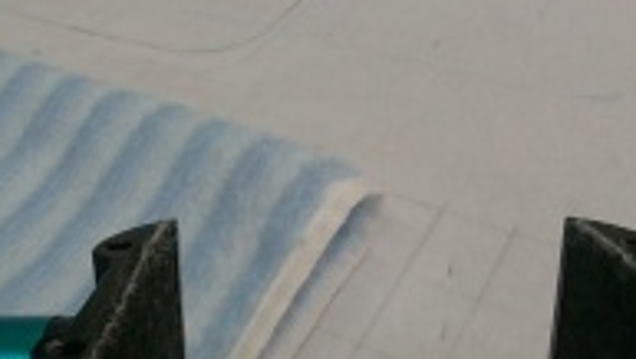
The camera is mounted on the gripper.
How much farther into the scene does pixel 77,123 lie than pixel 196,314? In cm, please.
6.1 cm

How far off is pixel 321,337 from whoever took this picture? In cm, please.
16.5 cm

How far back from the lens is pixel 466,64? In cm, please.
23.9 cm

Would you say pixel 225,271 sits under 10 cm away from the camera? (Y/N)
N

